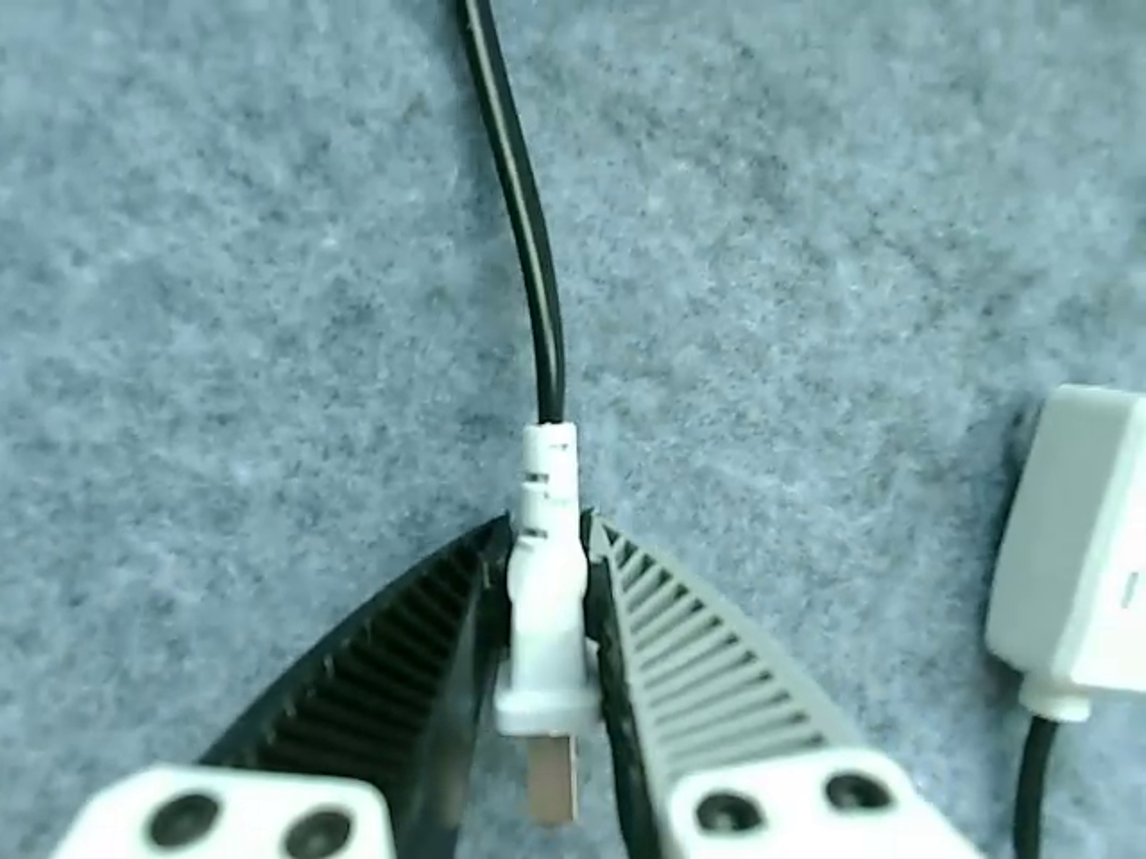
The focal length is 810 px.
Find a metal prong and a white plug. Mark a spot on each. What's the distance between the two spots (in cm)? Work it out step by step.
Metal prong: pixel (550, 756), depth ≈ 11.2 cm
White plug: pixel (1068, 595), depth ≈ 13.1 cm
Difference in the image plane ≈ 8.5 cm
Depth difference = 13.1 - 11.2 = 1.9 cm
Straight-line distance = sqrt(difference in the image plane^2 + depth difference^2) = sqrt(8.5^2 + 1.9^2) = 8.7 cm
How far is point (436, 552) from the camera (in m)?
0.117
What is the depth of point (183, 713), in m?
0.112
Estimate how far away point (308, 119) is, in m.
0.112
